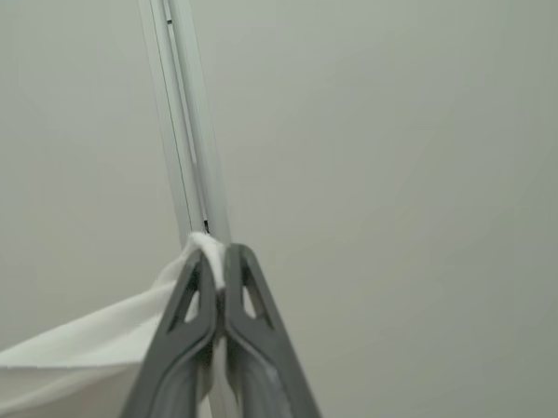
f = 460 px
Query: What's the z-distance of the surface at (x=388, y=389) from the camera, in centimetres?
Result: about 59.0cm
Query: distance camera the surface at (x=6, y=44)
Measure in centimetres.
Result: about 63.3cm
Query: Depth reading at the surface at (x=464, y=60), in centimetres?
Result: about 60.1cm
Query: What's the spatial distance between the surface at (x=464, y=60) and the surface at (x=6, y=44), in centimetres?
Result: about 63.1cm
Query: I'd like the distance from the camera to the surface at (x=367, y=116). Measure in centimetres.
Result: about 60.6cm
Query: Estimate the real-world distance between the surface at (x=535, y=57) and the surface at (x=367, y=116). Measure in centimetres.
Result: about 20.8cm
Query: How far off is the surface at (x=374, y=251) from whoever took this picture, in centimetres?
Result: about 60.3cm
